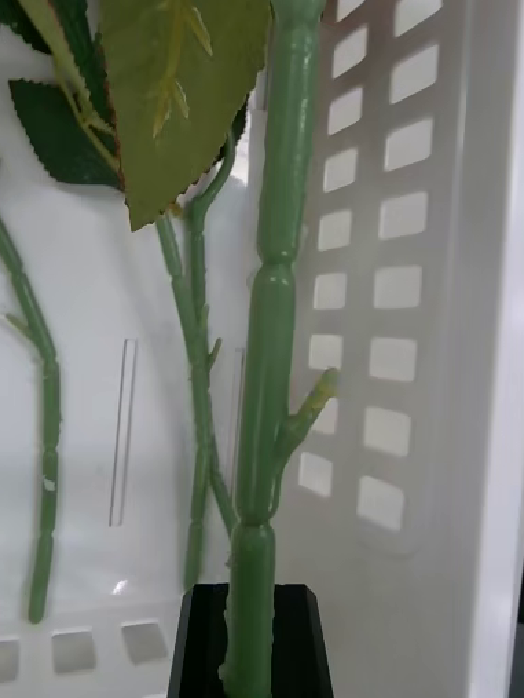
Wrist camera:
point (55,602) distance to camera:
20.1 centimetres.
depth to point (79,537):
20.6 centimetres.
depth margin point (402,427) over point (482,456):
2.6 centimetres.
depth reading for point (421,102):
18.4 centimetres.
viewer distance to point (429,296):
17.8 centimetres.
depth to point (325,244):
22.7 centimetres.
